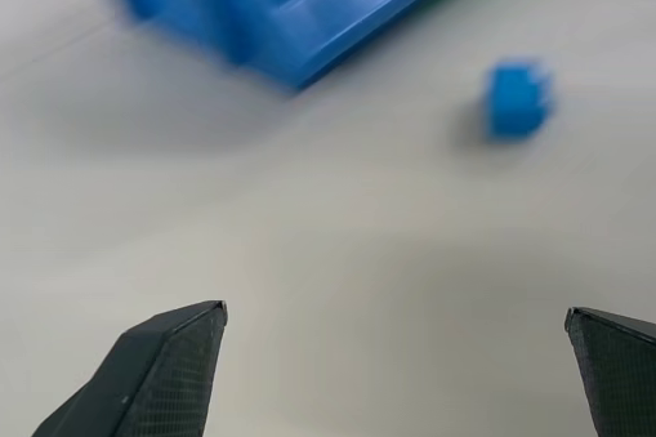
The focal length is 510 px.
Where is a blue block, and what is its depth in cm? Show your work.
Position in the image: (516, 98)
Opposite edges: (483, 99), (550, 99)
Size in the image = 550 - 483 = 67 px
Actual size ≈ 2.5 cm
Distance from the camera = focal length · actual size / size in the image = 510 · 2.5 / 67 = 19.0 cm
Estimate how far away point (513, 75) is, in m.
0.199
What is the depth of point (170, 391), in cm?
7.2
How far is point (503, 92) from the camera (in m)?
0.195
